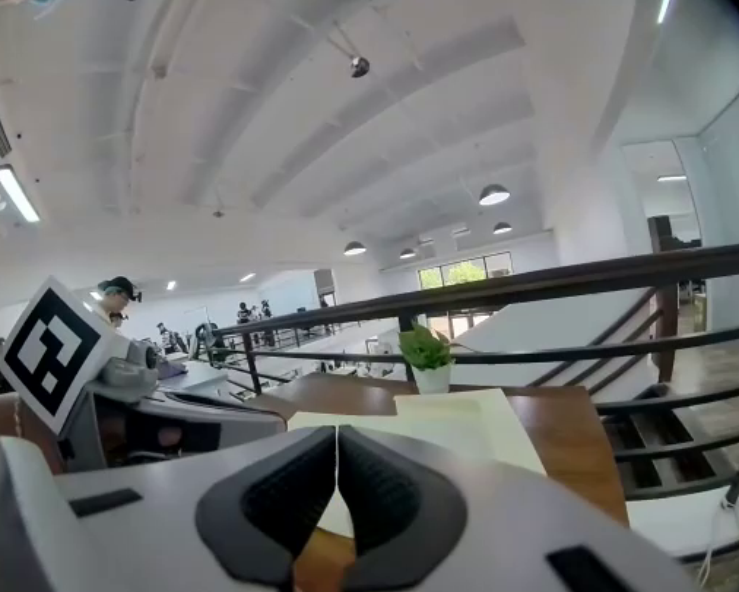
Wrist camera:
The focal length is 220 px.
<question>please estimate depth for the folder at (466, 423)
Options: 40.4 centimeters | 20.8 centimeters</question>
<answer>40.4 centimeters</answer>
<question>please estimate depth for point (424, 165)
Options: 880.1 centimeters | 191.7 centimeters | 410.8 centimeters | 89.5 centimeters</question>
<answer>410.8 centimeters</answer>
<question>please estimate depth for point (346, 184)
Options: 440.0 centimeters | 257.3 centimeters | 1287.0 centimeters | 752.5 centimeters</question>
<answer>440.0 centimeters</answer>
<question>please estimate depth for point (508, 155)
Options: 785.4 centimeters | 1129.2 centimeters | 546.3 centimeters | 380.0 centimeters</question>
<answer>380.0 centimeters</answer>
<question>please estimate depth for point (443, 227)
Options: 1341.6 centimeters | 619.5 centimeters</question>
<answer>619.5 centimeters</answer>
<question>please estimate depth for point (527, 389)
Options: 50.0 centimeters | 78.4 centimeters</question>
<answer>50.0 centimeters</answer>
